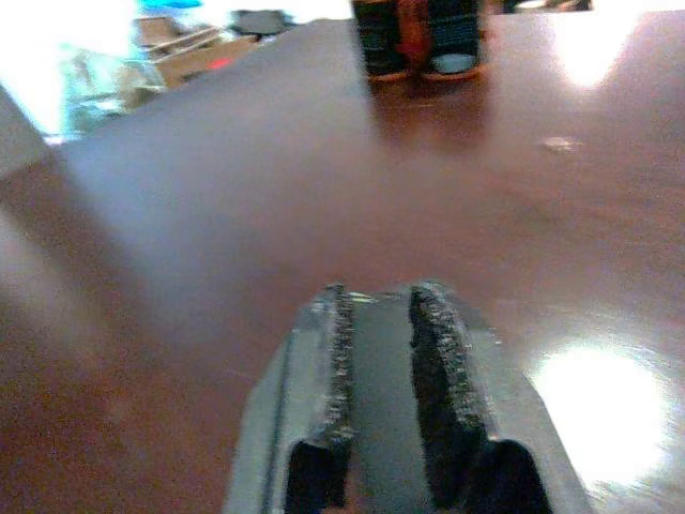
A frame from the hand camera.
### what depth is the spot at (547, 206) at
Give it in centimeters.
Approximately 24.6 cm

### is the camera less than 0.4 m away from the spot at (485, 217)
Yes

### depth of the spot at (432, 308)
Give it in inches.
Approximately 3.6 in

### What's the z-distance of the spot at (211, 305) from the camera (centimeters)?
Approximately 24.7 cm

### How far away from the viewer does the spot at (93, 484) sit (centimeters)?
Approximately 17.8 cm

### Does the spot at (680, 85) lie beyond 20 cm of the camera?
Yes

